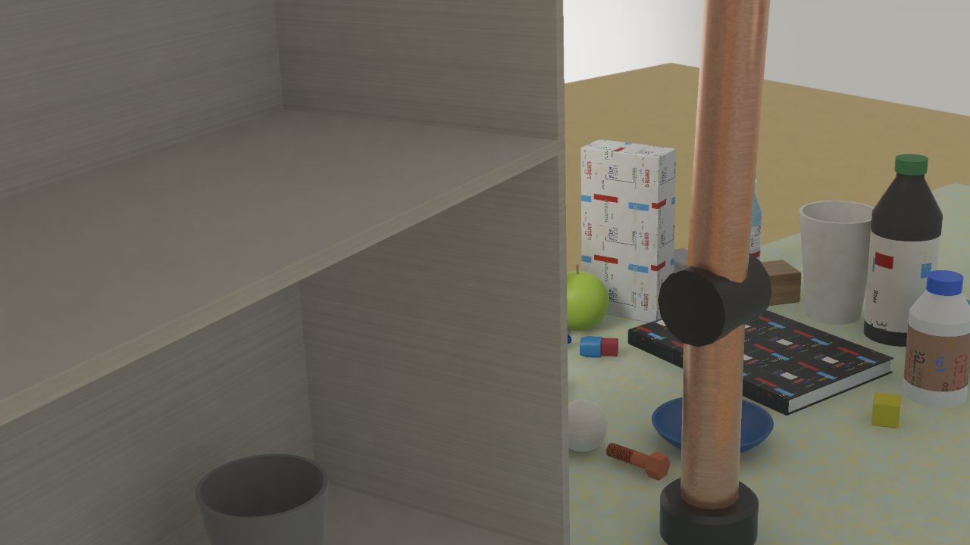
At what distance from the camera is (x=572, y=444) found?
3.492ft

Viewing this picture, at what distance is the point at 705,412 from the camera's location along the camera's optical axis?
0.89 metres

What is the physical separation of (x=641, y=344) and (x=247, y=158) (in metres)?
0.58

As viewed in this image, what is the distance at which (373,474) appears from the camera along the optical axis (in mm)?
994

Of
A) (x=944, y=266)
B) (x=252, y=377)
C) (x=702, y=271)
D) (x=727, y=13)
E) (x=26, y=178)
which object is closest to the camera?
(x=26, y=178)

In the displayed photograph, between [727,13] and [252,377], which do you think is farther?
[252,377]

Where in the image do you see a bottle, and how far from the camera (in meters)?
[938,343], 1.118 meters

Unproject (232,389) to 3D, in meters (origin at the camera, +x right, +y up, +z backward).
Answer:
(-0.182, -0.084, -0.926)

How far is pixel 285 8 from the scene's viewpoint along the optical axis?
898 mm

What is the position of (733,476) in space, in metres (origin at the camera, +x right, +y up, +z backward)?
(0.176, -0.145, -0.916)

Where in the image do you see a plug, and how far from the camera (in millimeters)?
(598,347), 1254 millimeters

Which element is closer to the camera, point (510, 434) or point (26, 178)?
point (26, 178)

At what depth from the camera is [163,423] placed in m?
0.87

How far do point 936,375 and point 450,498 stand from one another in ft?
1.51

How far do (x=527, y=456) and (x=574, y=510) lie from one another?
0.11 meters

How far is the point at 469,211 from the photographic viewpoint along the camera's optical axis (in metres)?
0.87

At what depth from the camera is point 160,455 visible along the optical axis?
87.3cm

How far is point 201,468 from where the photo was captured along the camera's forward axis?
0.91 meters

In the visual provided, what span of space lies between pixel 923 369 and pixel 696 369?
1.125ft
